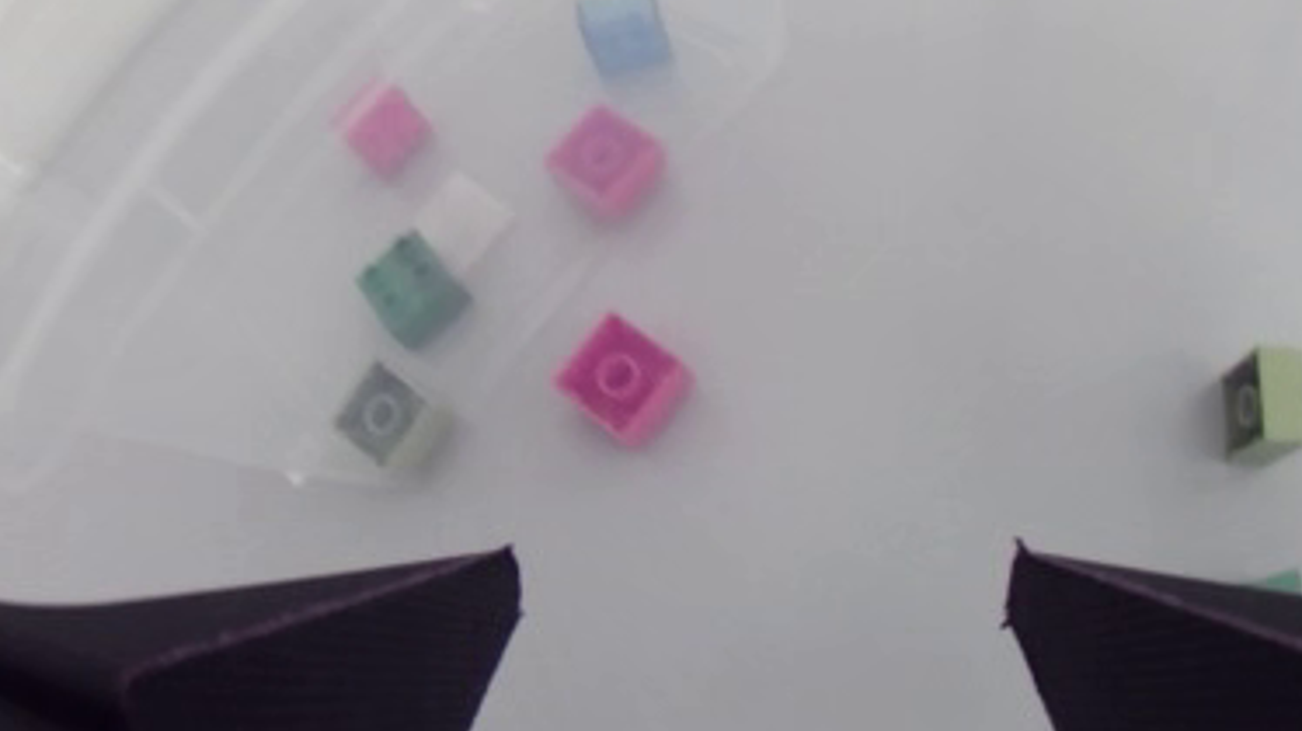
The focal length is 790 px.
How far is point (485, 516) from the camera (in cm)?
25.7
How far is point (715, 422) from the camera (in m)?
0.26
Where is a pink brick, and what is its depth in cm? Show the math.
Position in the image: (621, 377)
Endpoints: (581, 345), (667, 416)
Apparent span = √((667 − 581)² + (416 − 345)²) = 112 px
Actual span ≈ 3.7 cm
Depth = focal length × actual span ÷ apparent span = 790 × 3.7 ÷ 112 = 26.1 cm
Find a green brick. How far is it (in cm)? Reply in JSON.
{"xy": [412, 287], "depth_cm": 26.7}
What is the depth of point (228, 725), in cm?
4.7
